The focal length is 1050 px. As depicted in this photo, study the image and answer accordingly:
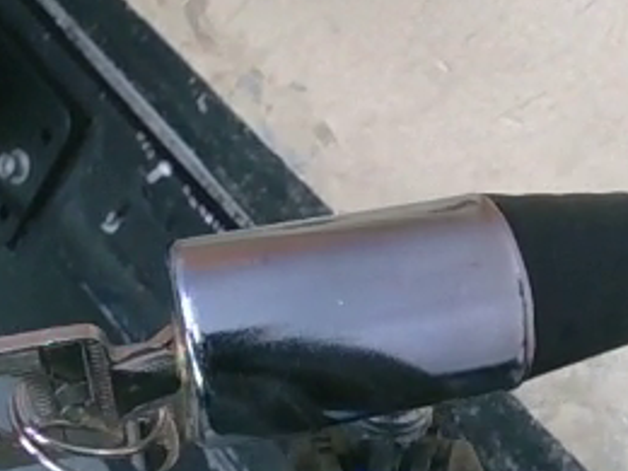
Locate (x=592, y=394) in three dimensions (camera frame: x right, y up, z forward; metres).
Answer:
(0.083, -0.047, 0.304)

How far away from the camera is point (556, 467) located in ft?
1.026

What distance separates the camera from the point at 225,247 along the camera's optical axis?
12.2 cm

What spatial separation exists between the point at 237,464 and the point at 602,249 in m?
0.275

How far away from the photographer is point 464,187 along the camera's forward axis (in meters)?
0.325

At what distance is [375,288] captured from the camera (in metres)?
0.118

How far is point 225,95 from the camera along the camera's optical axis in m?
0.380

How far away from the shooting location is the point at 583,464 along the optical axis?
30.7 cm

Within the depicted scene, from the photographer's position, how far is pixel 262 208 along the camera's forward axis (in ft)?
1.227

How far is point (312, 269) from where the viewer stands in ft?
0.389

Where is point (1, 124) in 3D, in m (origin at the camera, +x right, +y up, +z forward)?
(-0.126, 0.045, 0.439)

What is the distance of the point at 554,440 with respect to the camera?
0.313 metres

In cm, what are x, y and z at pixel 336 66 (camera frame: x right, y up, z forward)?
(0.8, 5.6, 35.1)

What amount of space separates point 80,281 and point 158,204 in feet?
0.163

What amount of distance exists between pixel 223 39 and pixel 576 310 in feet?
0.905

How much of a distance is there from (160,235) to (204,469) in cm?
8.8
